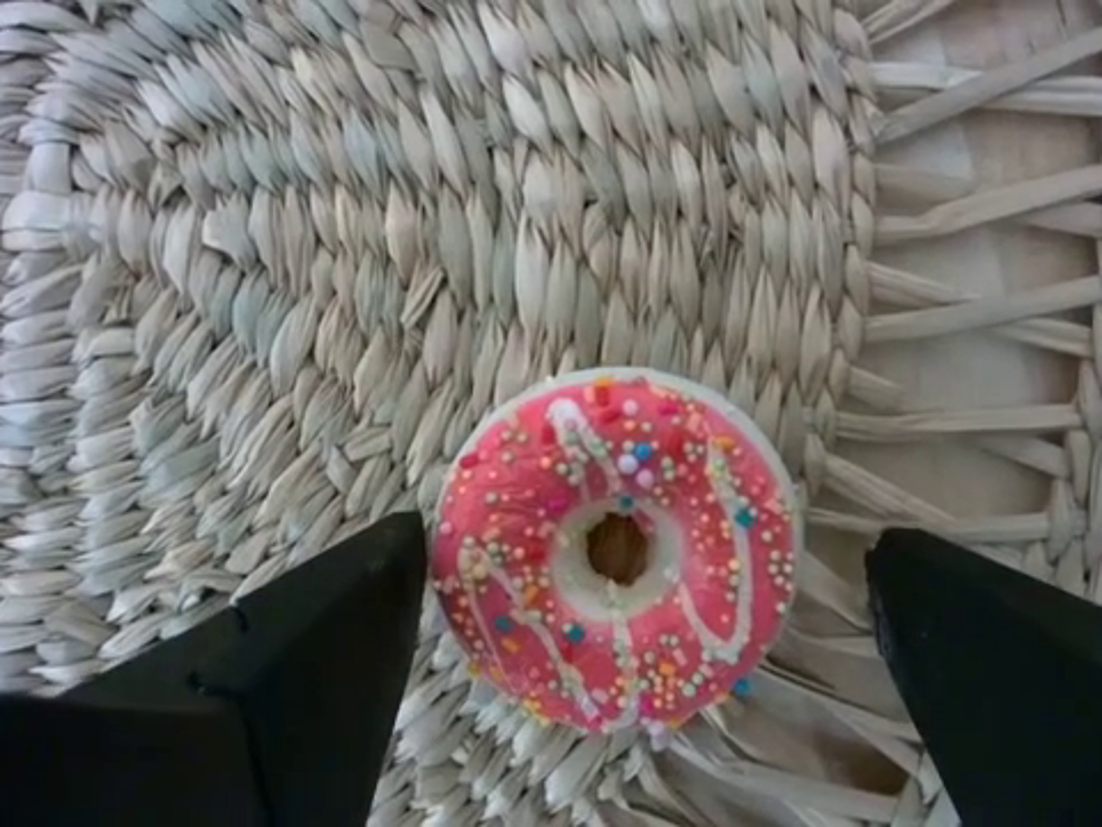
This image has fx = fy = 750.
Measured across, the pink-iced toy donut @ [616, 540] comes to 4.5 centimeters.
The pink-iced toy donut @ [616, 540] sits 10.2 centimeters from the camera.
